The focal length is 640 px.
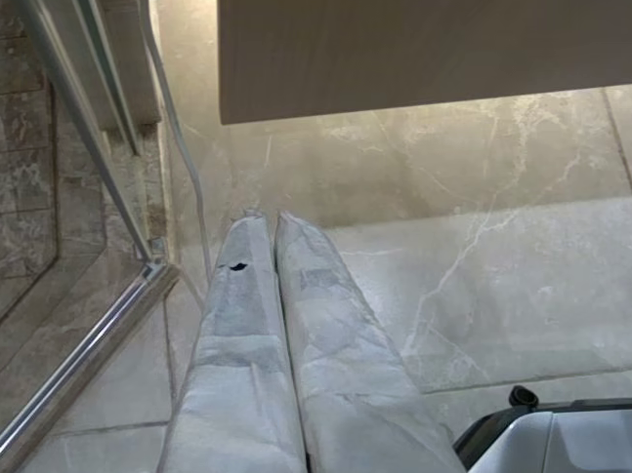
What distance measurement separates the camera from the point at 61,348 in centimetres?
62.3

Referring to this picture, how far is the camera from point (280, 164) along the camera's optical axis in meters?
0.754

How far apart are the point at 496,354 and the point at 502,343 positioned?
0.046ft

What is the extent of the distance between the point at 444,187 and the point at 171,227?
32.3 centimetres

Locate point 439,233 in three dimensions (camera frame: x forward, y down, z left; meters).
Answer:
(0.756, -0.002, -0.134)

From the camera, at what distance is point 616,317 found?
756 mm

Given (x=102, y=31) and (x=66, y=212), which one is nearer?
(x=102, y=31)

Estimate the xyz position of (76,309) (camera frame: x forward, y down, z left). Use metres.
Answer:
(0.642, 0.079, 0.259)

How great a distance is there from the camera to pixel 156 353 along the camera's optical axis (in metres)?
0.663

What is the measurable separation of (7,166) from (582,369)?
686 mm

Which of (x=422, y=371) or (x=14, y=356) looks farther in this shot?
(x=422, y=371)

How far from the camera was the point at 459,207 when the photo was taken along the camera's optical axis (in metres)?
0.769

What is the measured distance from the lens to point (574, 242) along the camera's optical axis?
0.776 meters

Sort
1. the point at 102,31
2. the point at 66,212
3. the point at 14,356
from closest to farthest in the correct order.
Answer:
the point at 102,31, the point at 14,356, the point at 66,212

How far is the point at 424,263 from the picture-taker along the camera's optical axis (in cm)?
74.2

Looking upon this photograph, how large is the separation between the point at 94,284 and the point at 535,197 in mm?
518

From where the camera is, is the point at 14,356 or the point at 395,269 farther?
the point at 395,269

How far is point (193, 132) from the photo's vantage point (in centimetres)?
75.2

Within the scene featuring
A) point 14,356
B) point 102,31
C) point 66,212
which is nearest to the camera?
point 102,31

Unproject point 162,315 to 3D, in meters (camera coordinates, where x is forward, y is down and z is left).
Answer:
(0.679, 0.088, 0.173)

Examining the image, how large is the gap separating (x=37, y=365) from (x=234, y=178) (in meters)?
0.306

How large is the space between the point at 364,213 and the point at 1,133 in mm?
438

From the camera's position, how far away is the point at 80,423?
24.51 inches
